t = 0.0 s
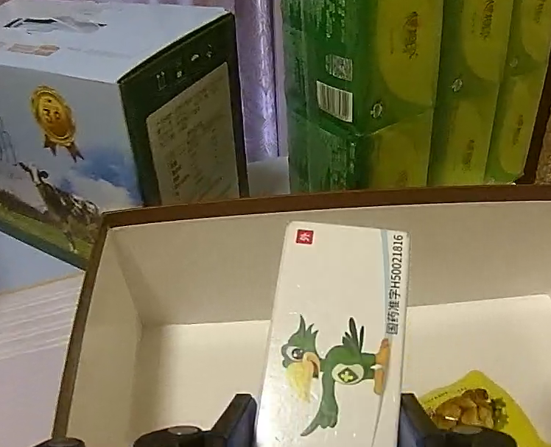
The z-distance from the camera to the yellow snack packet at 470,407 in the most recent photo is 0.330 metres.
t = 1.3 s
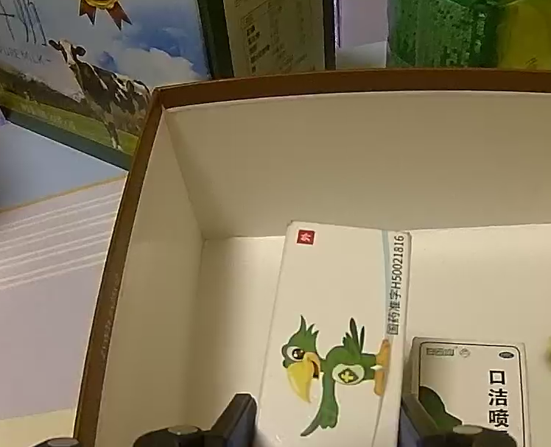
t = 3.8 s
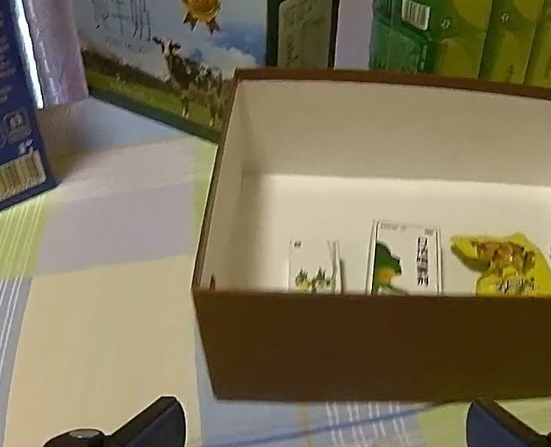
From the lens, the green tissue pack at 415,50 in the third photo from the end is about 0.358 metres away.
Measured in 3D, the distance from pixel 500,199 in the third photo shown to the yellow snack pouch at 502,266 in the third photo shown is 0.109 metres.
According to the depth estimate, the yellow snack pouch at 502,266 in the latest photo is 0.422 metres from the camera.
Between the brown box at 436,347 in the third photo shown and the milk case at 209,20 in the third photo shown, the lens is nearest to the brown box.
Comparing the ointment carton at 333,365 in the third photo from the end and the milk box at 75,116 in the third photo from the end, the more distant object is the milk box.
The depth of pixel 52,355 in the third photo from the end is 0.402 metres.
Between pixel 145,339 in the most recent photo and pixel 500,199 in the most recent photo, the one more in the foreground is pixel 145,339 in the most recent photo.
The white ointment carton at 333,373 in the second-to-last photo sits 0.139 metres from the camera.
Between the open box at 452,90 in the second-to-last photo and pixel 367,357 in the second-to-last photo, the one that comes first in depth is pixel 367,357 in the second-to-last photo.
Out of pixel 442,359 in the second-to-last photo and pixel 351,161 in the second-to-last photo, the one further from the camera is pixel 351,161 in the second-to-last photo.
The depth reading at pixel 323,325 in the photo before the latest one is 0.146 metres.
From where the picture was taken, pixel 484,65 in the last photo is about 0.527 metres away.
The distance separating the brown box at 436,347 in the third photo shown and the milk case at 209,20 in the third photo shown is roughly 0.340 metres.
